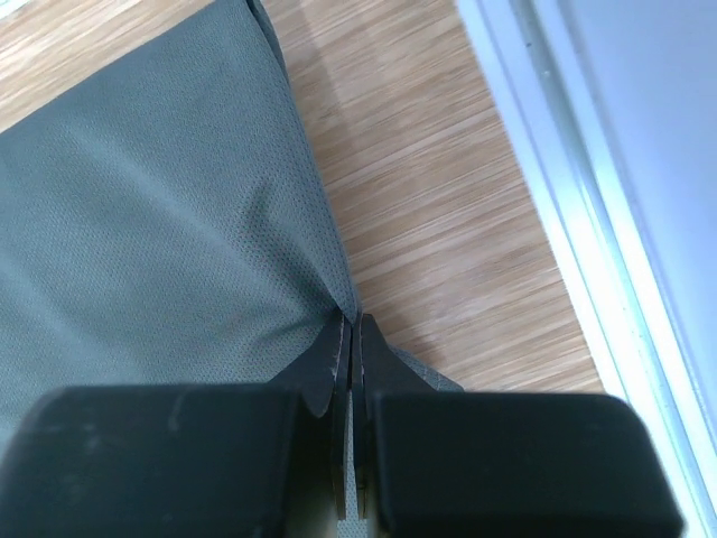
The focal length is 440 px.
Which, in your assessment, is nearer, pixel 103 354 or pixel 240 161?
pixel 240 161

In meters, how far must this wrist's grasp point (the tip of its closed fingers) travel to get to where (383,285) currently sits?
0.026

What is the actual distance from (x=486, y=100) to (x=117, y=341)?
16.6cm

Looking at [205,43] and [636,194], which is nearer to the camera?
[205,43]

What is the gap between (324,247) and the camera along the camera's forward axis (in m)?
0.146

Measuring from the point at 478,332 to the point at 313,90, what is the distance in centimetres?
11.0

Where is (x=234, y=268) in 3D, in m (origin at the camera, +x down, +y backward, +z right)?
(0.000, -0.155, -0.044)

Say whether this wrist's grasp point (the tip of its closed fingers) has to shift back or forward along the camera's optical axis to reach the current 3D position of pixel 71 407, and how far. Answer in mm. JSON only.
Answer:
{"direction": "back", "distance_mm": 115}

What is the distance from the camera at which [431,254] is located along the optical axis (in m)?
0.166

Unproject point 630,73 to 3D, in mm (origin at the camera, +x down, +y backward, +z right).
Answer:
(-71, -158, 99)

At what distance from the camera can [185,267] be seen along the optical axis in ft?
0.524

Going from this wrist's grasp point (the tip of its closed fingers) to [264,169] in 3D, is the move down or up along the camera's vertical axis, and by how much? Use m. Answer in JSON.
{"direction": "up", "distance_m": 0.051}

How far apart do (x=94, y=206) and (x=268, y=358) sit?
0.084 m

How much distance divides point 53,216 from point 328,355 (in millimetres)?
128

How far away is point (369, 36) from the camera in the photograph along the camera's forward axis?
154mm

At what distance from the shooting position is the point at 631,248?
17.0 cm

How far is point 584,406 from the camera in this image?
34 millimetres

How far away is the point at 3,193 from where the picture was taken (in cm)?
16.1

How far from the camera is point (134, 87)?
0.492 ft

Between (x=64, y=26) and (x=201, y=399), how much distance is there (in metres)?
0.189

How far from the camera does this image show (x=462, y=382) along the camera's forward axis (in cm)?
17.4

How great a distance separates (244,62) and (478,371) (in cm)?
14.1

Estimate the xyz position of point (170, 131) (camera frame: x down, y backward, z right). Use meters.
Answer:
(-0.047, -0.150, -0.065)

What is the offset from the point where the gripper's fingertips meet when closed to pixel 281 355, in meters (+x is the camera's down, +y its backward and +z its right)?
(0.014, -0.011, -0.026)

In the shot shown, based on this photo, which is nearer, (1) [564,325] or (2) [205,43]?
(2) [205,43]
